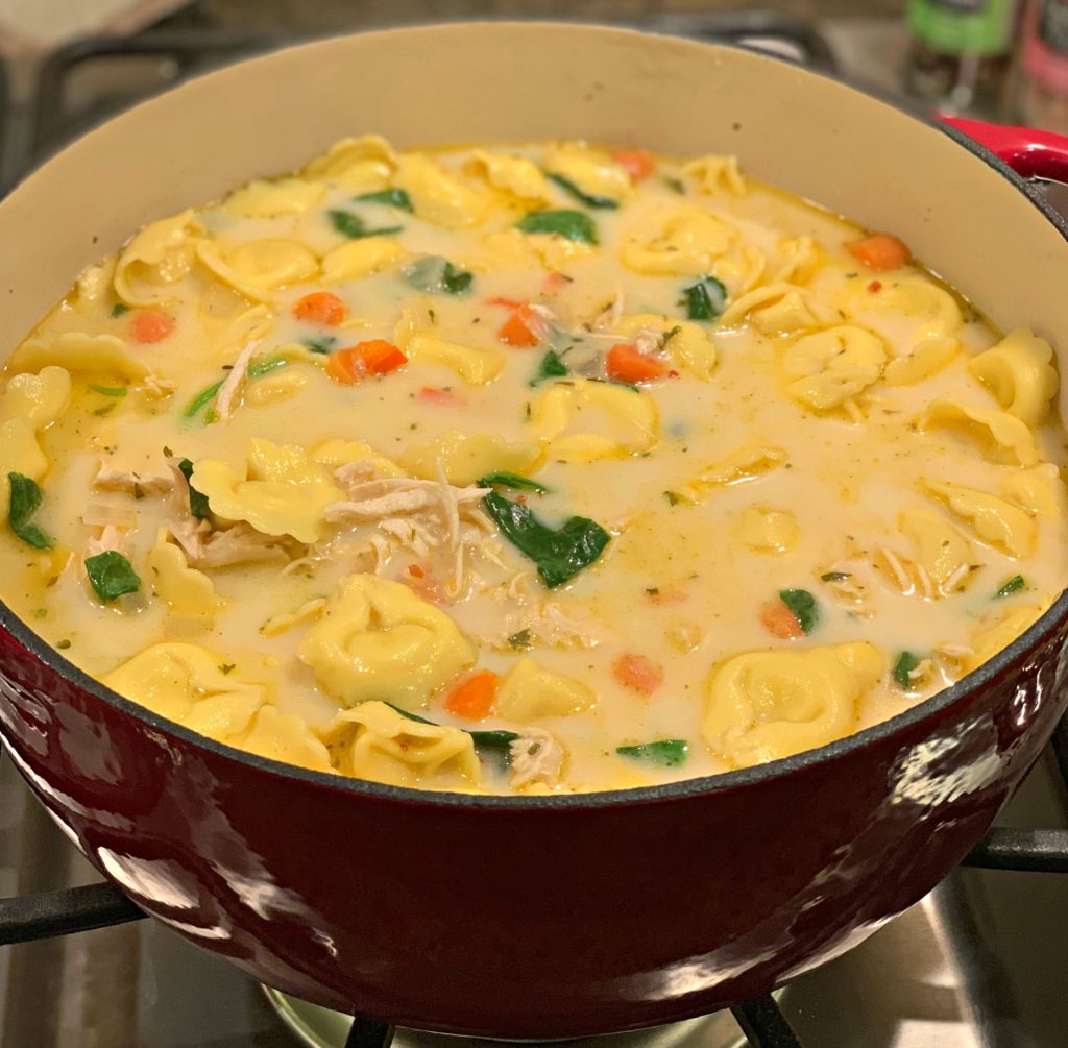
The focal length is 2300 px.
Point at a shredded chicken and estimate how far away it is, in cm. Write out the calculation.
Pixel: (238, 547)
Edges: (183, 547), (283, 543)
Apparent span = sqrt((283 - 183)**2 + (547 - 543)**2) = 100 px
Real span ~ 2.5 cm
Depth = focal length * real span / apparent span = 2300 * 2.5 / 100 = 57.5 cm
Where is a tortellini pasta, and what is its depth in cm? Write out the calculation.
Pixel: (787, 701)
Edges: (704, 731), (886, 662)
Apparent span = sqrt((886 - 704)**2 + (731 - 662)**2) = 195 px
Real span ~ 4.6 cm
Depth = focal length * real span / apparent span = 2300 * 4.6 / 195 = 54.3 cm
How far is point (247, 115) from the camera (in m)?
0.70
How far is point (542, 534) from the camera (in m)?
0.58
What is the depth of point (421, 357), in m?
0.64
